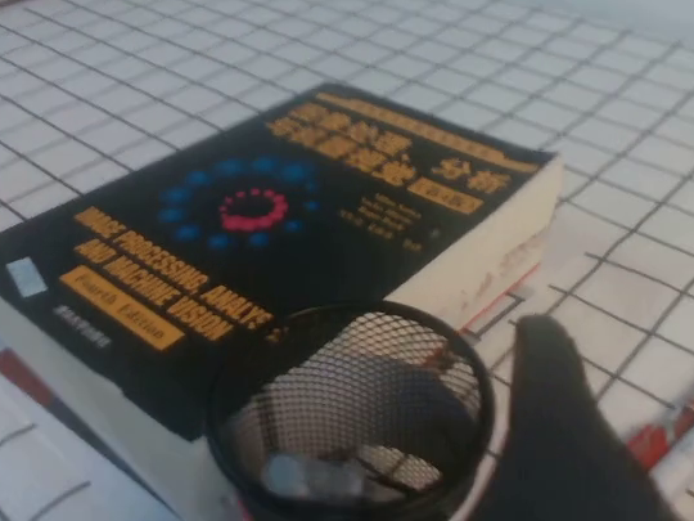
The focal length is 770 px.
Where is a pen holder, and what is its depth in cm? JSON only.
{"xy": [356, 417], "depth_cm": 30.3}
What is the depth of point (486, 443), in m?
0.233
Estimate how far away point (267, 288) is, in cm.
35.5
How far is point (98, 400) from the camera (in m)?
0.326
